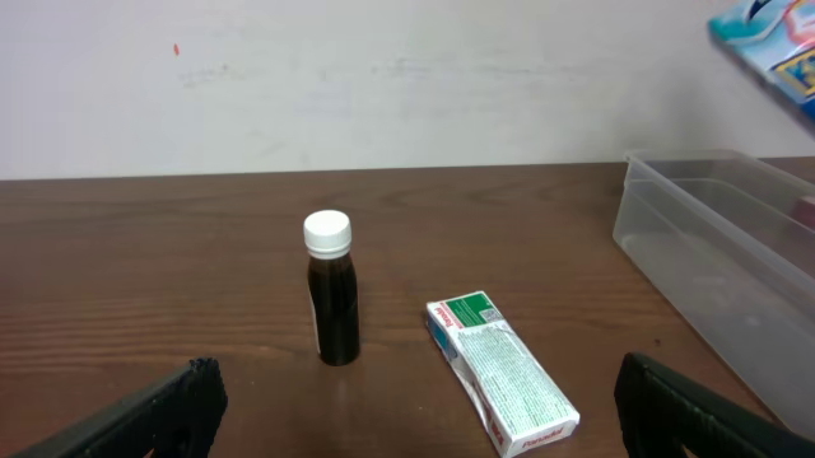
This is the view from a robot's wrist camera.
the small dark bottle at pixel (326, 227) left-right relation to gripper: left
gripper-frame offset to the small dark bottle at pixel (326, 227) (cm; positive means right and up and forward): (-5.2, -4.0, 16.2)
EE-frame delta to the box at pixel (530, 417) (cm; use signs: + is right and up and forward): (7.1, -13.2, 9.7)
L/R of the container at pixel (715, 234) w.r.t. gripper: right
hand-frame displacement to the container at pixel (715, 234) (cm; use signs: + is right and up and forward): (23.0, -6.8, 20.6)
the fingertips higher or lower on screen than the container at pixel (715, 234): lower
